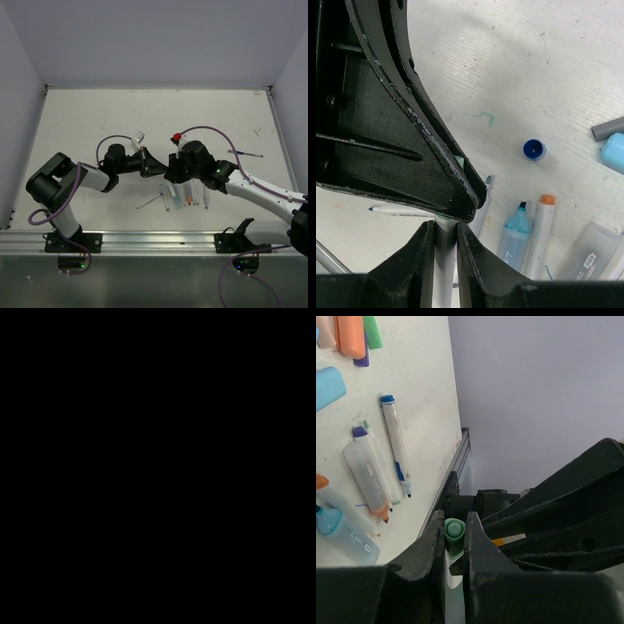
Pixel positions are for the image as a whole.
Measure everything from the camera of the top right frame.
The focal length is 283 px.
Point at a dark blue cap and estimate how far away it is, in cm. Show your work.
Pixel: (534, 149)
Endpoints: (526, 142), (541, 158)
Span in pixels = √((541 - 526)² + (158 - 142)²) = 22 px
Physical span ≈ 1.7 cm
Depth = focal length · physical span / span in pixels = 283 · 1.7 / 22 = 21.9 cm
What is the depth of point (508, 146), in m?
0.249
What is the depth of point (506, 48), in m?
0.246
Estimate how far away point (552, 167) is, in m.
0.236
